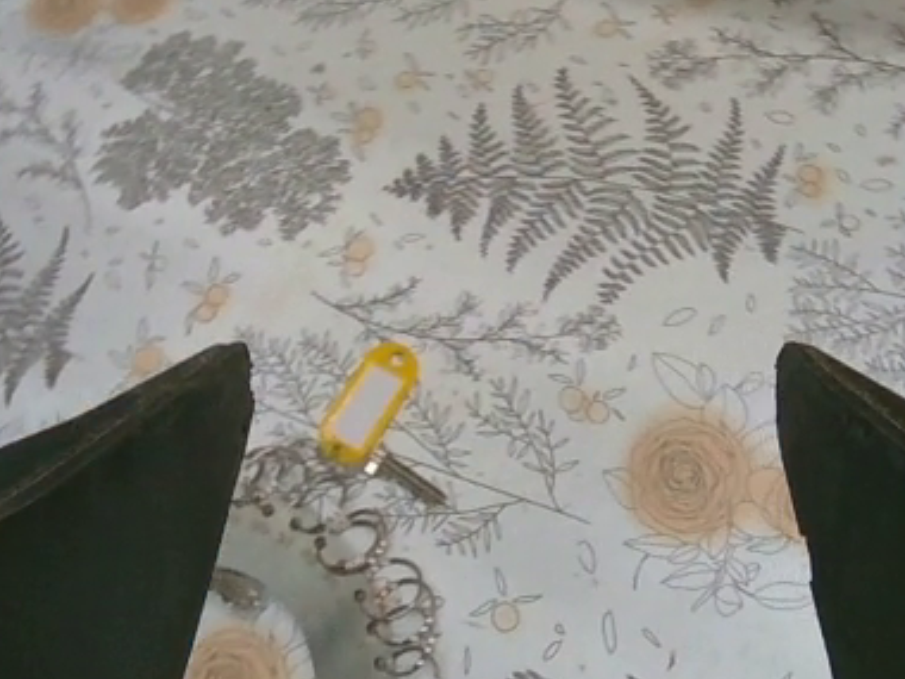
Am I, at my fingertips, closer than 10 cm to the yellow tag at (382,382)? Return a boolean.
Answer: false
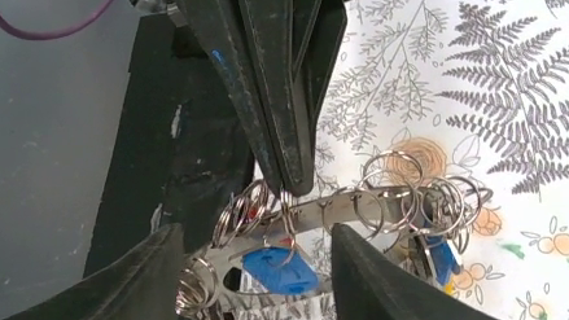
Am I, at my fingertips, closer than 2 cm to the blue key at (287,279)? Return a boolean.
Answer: false
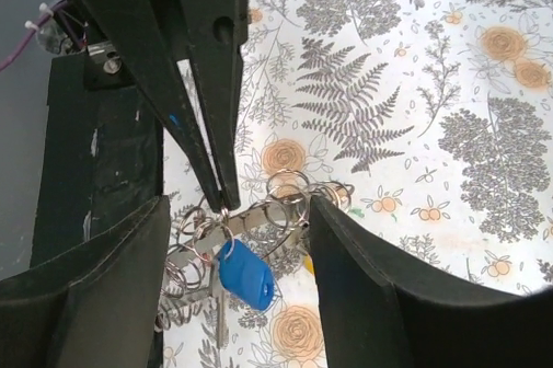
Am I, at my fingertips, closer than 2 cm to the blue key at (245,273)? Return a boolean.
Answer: false
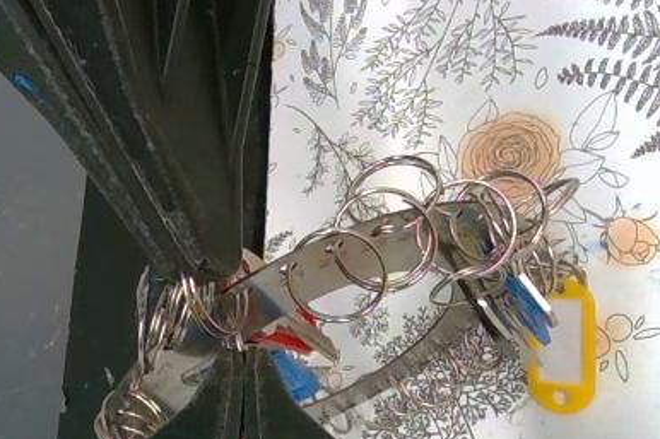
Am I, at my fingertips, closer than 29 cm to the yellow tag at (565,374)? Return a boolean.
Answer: true
